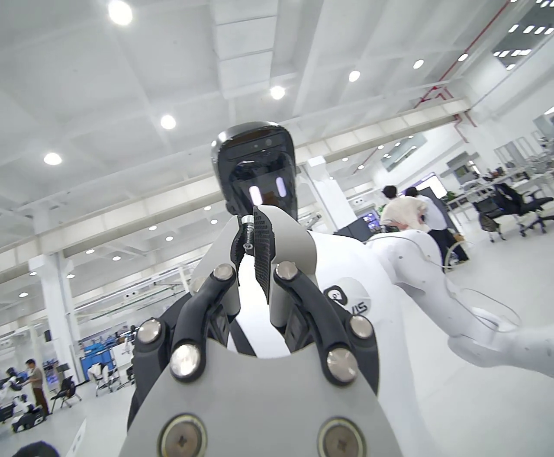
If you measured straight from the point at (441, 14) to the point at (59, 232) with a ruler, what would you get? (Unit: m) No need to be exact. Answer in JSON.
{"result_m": 9.2}
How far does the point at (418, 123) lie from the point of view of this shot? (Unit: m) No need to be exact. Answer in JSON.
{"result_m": 5.0}
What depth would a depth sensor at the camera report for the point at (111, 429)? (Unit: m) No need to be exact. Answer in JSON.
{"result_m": 2.5}
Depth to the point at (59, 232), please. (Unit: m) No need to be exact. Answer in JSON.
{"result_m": 4.6}
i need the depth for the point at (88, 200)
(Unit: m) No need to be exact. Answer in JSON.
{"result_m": 4.6}
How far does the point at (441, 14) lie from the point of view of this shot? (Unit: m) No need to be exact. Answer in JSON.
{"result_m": 3.4}
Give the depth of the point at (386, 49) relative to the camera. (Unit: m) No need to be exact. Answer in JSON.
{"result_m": 3.9}
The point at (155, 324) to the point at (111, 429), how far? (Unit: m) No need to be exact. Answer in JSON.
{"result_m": 4.2}
